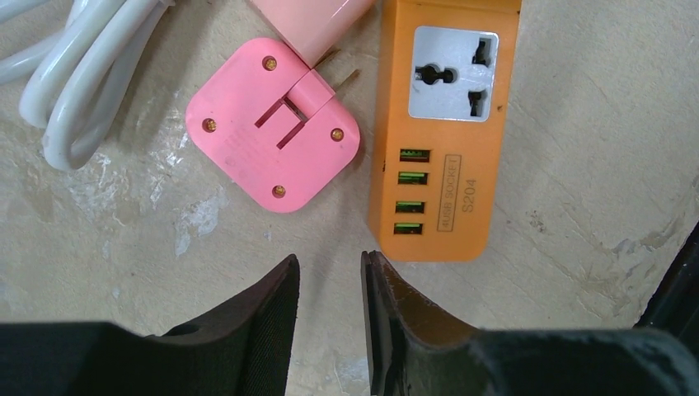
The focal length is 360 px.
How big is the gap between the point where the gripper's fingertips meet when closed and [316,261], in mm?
38

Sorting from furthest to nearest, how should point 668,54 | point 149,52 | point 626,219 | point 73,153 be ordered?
point 626,219
point 668,54
point 149,52
point 73,153

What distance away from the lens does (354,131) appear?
154 mm

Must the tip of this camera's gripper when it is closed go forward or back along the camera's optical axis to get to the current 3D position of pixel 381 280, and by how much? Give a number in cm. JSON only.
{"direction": "back", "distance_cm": 3.3}

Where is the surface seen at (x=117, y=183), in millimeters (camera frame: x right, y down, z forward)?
(-111, -8, 164)

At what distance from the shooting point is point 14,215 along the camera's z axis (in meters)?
0.16

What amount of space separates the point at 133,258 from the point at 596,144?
0.24 meters

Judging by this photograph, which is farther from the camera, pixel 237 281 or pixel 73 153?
pixel 237 281

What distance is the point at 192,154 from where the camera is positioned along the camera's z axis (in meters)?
0.17

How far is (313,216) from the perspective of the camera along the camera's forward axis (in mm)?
178

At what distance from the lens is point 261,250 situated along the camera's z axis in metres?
0.18

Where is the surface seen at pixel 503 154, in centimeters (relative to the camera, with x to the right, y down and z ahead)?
(7.5, -2.4, 18.0)

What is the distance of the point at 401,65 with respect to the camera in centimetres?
13.4

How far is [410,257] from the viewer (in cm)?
15.4

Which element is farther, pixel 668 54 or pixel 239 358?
pixel 668 54

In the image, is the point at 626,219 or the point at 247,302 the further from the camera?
the point at 626,219

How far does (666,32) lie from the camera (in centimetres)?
17.3

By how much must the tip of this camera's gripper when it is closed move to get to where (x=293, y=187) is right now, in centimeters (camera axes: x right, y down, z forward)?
(-1.9, -3.0, 0.8)

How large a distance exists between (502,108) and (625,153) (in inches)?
3.77

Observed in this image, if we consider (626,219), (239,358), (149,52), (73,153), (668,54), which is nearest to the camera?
(239,358)

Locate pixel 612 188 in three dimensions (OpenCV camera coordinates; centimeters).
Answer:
(14.0, -0.7, 19.1)

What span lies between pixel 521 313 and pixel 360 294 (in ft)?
0.31

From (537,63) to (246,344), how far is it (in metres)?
0.18

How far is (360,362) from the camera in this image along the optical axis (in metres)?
0.20

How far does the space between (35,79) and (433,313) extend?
0.490ft

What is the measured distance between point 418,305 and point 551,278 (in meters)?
0.15

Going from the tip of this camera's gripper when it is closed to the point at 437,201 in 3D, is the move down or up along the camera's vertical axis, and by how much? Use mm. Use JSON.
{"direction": "up", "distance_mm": 24}
